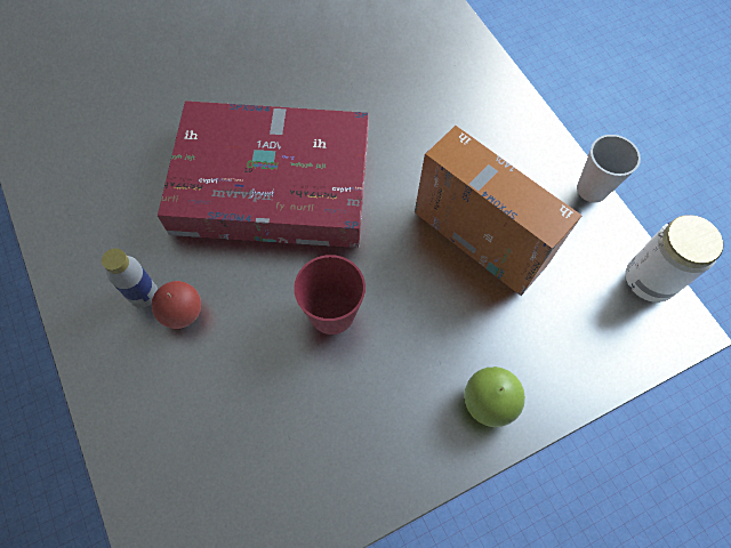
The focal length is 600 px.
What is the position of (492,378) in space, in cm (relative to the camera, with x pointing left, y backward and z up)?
(-15.8, -74.6, -13.0)

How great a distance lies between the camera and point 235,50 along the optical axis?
41.19 inches

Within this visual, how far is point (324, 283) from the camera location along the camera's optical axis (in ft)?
2.735

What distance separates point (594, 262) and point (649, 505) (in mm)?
907

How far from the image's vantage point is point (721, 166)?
189.6 centimetres

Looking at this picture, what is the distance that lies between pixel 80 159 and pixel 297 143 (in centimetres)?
35.3

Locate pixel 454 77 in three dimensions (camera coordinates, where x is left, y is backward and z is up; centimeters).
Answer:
(-15.1, -103.0, 33.7)

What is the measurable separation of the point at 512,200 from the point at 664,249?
210 mm

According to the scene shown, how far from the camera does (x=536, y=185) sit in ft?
2.503

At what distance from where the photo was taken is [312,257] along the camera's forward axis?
0.885m

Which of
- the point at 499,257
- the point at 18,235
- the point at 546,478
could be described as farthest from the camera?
the point at 546,478

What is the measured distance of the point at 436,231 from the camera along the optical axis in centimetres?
90.6

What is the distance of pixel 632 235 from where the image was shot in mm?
908

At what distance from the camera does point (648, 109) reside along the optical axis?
198.4 centimetres

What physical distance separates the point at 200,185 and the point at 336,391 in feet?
1.152

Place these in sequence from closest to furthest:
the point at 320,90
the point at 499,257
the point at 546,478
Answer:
1. the point at 499,257
2. the point at 320,90
3. the point at 546,478

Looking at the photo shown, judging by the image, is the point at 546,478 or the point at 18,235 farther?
the point at 546,478

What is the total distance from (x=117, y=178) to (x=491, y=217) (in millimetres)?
577

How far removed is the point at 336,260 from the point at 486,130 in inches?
14.79

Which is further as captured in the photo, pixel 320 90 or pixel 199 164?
pixel 320 90

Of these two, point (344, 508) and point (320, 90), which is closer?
point (344, 508)

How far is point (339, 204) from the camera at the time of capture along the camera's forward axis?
85.4 cm

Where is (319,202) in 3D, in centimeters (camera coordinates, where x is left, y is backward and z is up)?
(6.6, -85.5, 10.1)
